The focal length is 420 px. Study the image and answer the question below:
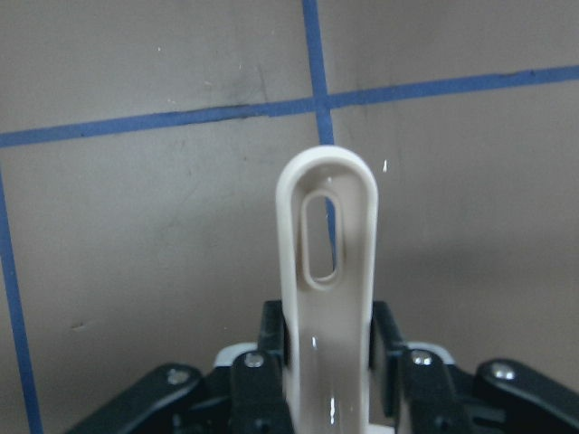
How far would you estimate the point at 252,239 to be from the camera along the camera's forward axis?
0.984 feet

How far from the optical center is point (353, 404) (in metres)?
0.156

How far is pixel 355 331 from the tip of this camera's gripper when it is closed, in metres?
0.015

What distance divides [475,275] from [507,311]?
0.113 ft

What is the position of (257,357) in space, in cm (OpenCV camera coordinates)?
(-1.0, 3.7, 11.0)

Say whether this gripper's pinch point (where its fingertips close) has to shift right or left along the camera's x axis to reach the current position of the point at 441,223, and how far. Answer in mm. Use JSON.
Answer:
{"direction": "right", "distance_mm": 90}

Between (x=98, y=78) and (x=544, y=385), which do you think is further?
(x=98, y=78)

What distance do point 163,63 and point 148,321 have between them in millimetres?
183

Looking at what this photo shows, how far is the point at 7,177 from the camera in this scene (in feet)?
0.988

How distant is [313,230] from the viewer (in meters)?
0.298

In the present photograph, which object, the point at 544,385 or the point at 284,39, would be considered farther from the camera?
the point at 284,39

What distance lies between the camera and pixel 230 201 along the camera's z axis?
0.298 meters

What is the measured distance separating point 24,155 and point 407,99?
0.892 ft

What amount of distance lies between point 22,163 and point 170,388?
27.4 cm

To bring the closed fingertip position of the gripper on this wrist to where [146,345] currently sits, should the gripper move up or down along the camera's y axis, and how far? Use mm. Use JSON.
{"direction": "down", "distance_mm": 56}

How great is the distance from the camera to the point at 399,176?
0.294 meters

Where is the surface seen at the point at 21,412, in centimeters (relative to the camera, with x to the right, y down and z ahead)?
(-20.7, 14.8, 31.5)

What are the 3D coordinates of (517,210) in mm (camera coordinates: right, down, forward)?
(153, -4, 293)

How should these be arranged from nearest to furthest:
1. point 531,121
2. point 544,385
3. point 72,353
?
point 544,385 < point 531,121 < point 72,353

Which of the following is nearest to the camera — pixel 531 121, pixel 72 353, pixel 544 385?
pixel 544 385

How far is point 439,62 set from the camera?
0.943 ft

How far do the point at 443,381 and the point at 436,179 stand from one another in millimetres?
216

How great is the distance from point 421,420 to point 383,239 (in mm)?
223

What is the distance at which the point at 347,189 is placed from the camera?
0.136 m

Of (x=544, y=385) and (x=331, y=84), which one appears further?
(x=331, y=84)

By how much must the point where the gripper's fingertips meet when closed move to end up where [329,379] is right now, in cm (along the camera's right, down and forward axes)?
(0.1, 2.3, 0.0)

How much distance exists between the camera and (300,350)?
15.6cm
